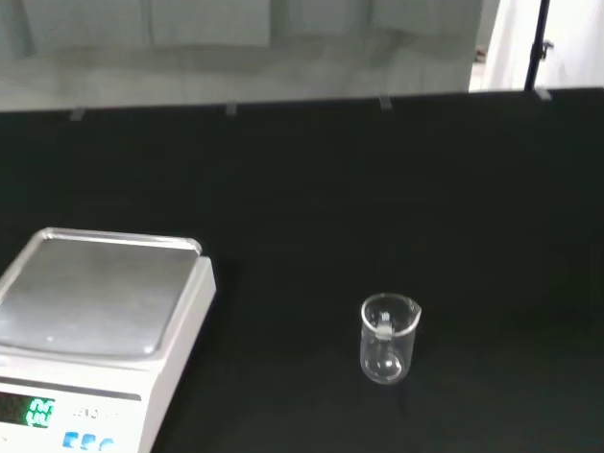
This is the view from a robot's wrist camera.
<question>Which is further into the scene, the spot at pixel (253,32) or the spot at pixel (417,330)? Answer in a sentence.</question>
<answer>The farther one is the spot at pixel (253,32).</answer>
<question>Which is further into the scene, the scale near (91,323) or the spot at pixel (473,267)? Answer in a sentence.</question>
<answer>The farther one is the spot at pixel (473,267).</answer>
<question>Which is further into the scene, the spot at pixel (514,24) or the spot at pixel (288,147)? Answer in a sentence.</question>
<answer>The farther one is the spot at pixel (514,24).</answer>
